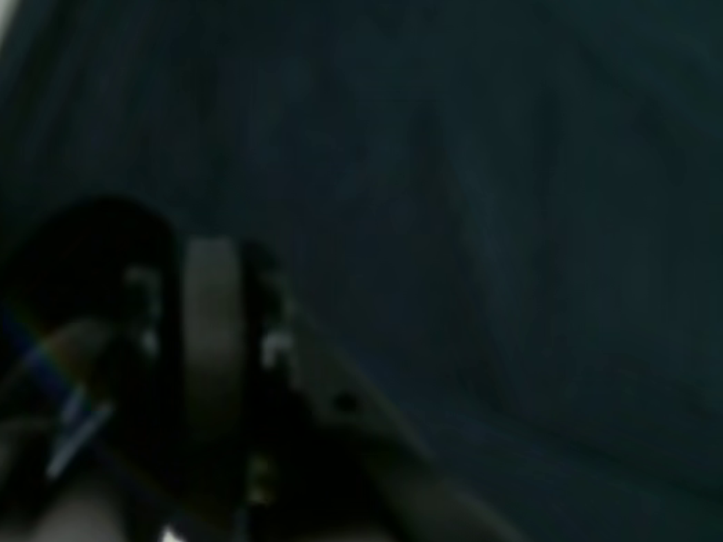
Query: For this image, determine the depth of point <144, 160>.
(A) 18.4 centimetres
(B) 38.0 centimetres
Result: (A) 18.4 centimetres
Query: depth from camera for point <515, 50>
(A) 15.3 centimetres
(B) 77.6 centimetres
(C) 45.2 centimetres
(D) 26.3 centimetres
Result: (D) 26.3 centimetres
Query: How far back from the lens is point <239, 76>?
(A) 20.4 centimetres
(B) 41.4 centimetres
Result: (A) 20.4 centimetres
Query: How far from the camera would you say point <369, 109> is?
(A) 12.5 centimetres
(B) 22.6 centimetres
Result: (B) 22.6 centimetres
Query: Does the camera see point <537, 408> at a greater distance than point <298, 153>?
(A) No
(B) Yes
Result: (B) Yes
Query: Work out how far point <640, 272> is from the camera's viewpoint.
(A) 28.0 centimetres
(B) 55.5 centimetres
Result: (A) 28.0 centimetres
